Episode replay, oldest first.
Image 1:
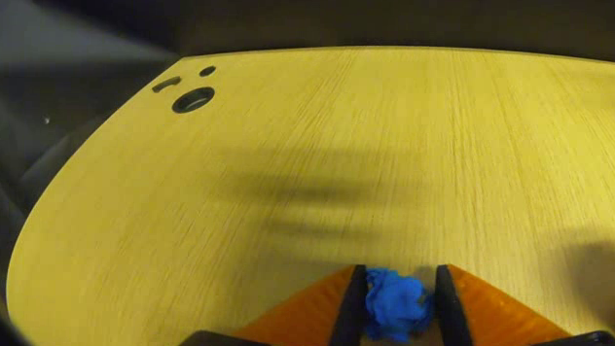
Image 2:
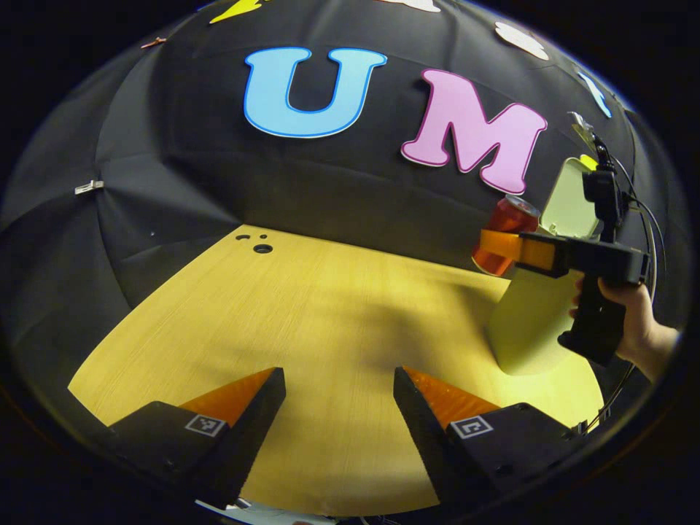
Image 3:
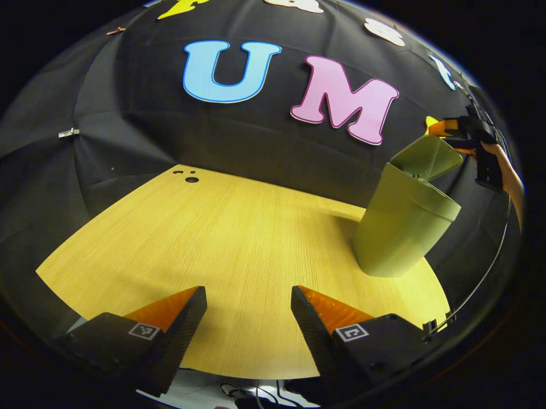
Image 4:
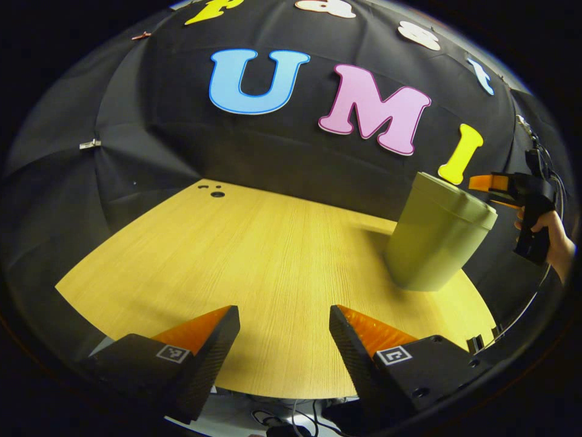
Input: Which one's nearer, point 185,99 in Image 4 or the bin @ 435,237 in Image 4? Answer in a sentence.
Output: The bin @ 435,237 in Image 4 is nearer.
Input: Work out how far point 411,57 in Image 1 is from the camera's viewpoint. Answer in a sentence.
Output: It's 310 mm away.
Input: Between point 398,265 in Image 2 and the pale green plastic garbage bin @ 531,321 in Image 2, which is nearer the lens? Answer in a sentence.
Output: That's the pale green plastic garbage bin @ 531,321 in Image 2.
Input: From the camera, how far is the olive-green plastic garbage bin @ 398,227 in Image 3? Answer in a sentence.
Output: That's 330 mm.
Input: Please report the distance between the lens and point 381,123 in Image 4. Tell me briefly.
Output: Estimated at 522 mm.
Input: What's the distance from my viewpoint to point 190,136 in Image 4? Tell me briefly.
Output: Close to 607 mm.
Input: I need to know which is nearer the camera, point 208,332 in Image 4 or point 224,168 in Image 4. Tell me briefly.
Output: Point 208,332 in Image 4.
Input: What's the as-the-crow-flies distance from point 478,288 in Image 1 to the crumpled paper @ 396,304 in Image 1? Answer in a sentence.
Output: I get 36 mm.
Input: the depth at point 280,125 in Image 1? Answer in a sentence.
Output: That's 265 mm.
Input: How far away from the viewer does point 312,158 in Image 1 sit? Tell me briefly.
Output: 227 mm or so.
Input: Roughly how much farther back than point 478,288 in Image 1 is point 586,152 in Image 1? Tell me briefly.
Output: 61 mm farther.
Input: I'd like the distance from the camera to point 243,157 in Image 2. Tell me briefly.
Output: Somewhere near 506 mm.
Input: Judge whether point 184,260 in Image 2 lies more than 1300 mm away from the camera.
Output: No.
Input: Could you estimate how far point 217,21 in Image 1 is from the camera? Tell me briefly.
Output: Around 348 mm.
